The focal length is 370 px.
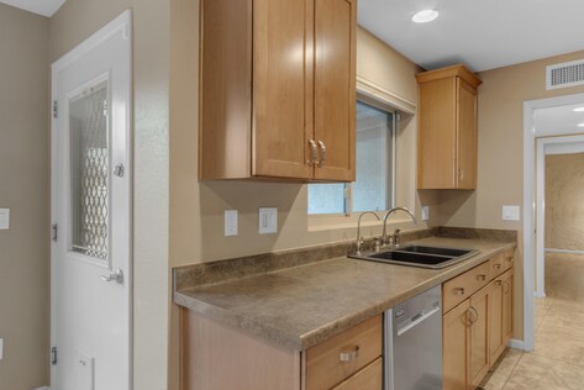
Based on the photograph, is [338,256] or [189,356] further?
[338,256]

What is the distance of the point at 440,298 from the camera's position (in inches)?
70.9

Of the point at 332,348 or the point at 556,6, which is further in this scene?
the point at 556,6

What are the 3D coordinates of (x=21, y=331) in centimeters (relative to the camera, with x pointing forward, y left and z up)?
(217, 166, -84)

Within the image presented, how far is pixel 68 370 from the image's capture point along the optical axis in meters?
2.04

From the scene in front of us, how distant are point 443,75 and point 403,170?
86cm

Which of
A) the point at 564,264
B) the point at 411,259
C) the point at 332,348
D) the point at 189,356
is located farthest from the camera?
the point at 564,264

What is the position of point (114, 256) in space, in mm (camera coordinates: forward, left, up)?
(1661, 828, -284)

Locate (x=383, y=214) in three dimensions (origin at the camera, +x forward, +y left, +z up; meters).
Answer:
(2.96, -0.73, -0.15)

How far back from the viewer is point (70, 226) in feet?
6.78

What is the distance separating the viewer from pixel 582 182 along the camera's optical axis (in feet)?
27.2

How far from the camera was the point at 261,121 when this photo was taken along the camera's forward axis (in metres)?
1.32

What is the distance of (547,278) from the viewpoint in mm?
5985

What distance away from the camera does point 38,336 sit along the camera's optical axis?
2237mm

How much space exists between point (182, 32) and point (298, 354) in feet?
4.07

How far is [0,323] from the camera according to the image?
2087 mm

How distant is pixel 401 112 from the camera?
3.23 meters

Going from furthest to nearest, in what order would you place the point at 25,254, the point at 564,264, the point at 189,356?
the point at 564,264, the point at 25,254, the point at 189,356

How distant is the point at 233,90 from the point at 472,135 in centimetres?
275

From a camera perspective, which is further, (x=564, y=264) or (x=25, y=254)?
(x=564, y=264)

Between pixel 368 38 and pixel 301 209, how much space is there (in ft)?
4.68

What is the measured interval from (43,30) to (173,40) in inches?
58.3

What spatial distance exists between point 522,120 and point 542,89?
281mm
